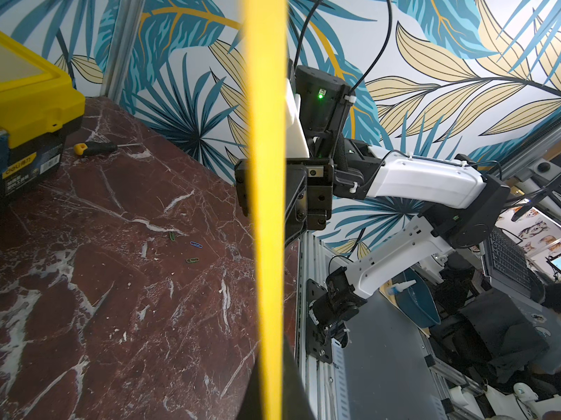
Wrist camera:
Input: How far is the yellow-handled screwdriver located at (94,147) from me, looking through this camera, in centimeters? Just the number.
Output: 49.0
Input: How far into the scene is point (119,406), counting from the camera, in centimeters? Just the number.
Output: 28.9
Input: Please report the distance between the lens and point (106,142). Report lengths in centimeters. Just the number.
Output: 54.7
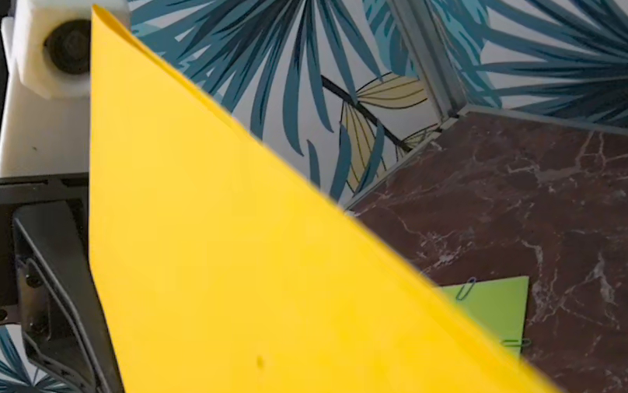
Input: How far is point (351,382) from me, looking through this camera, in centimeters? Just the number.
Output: 5.6
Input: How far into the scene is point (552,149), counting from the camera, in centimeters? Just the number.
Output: 66.9
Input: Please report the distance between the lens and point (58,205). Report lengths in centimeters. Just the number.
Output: 17.5
